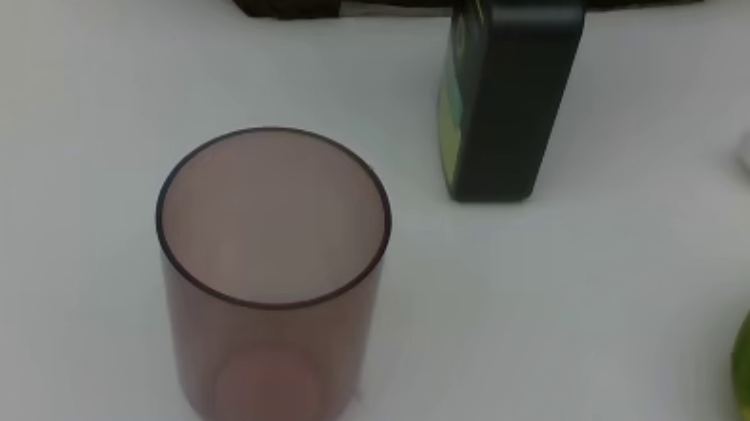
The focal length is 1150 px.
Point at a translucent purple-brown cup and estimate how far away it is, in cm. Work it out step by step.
Pixel: (273, 282)
Opposite edges: (163, 262), (373, 308)
Span in pixels = √((373 − 163)² + (308 − 262)²) = 215 px
Real span ≈ 7.0 cm
Distance = focal length × real span / span in pixels = 1150 × 7.0 / 215 = 37.4 cm
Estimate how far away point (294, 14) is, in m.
0.582
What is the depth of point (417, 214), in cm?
50.7
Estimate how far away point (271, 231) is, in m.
0.406
